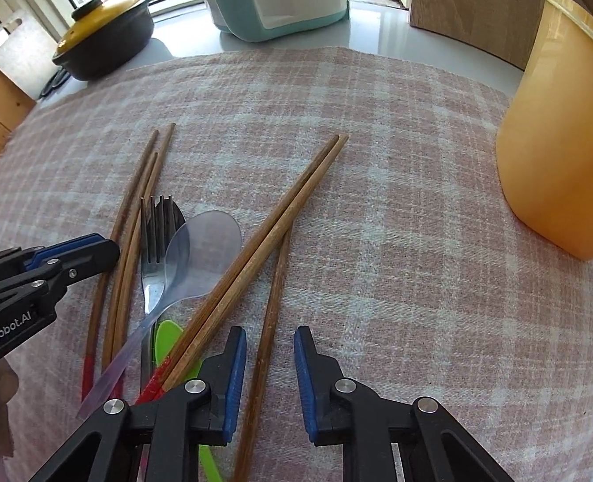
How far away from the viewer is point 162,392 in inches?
4.21

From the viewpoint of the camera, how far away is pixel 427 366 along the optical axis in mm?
114

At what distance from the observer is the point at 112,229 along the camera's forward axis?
0.512ft

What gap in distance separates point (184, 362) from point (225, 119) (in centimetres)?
16.5

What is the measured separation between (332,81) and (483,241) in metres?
0.160

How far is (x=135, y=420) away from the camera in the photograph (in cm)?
5.5

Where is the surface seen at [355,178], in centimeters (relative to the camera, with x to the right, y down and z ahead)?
(3.5, -3.7, 15.5)

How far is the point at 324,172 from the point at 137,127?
0.562ft

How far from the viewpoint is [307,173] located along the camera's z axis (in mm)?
154

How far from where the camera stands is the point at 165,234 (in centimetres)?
14.0

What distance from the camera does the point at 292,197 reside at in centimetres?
14.8

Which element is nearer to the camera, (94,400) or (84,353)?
(94,400)

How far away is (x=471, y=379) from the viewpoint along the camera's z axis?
0.354ft

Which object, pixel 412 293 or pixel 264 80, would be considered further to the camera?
pixel 264 80

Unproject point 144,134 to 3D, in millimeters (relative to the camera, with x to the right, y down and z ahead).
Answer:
(-124, -92, 189)

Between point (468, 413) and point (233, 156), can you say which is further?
point (233, 156)

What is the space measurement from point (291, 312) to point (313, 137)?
0.364ft

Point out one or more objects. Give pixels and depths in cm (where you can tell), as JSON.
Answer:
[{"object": "yellow tub", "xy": [566, 139]}, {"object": "lone chopstick", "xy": [275, 289], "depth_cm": 13.2}]
